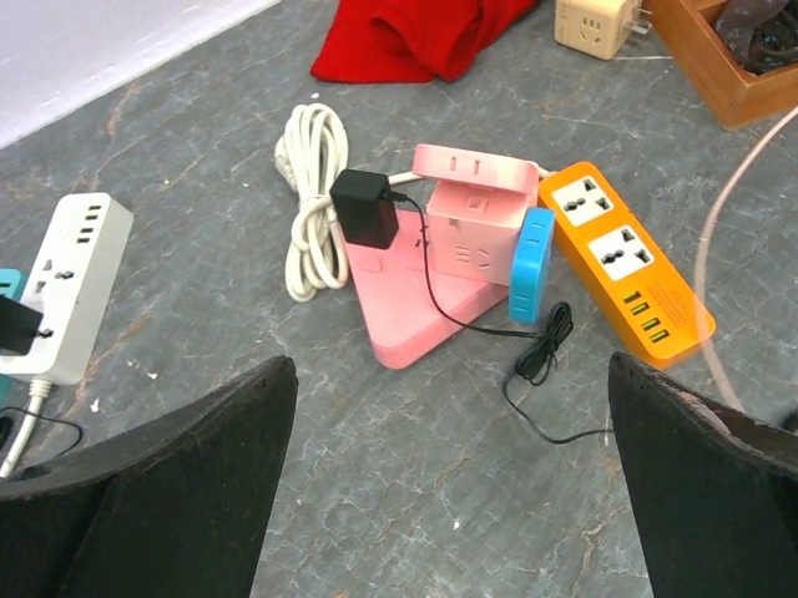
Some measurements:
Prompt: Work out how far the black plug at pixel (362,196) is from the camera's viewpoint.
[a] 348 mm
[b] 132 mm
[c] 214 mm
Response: [a]

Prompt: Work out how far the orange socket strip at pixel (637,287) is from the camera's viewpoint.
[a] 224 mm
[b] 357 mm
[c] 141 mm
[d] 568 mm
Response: [b]

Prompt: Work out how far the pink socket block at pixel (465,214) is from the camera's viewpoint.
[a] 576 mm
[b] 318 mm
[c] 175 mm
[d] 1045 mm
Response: [b]

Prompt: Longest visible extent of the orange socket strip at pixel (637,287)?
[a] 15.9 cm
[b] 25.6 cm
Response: [a]

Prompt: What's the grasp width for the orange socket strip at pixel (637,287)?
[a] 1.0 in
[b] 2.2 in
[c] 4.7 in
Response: [b]

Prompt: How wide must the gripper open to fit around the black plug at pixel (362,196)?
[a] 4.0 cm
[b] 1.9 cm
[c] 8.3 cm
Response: [a]

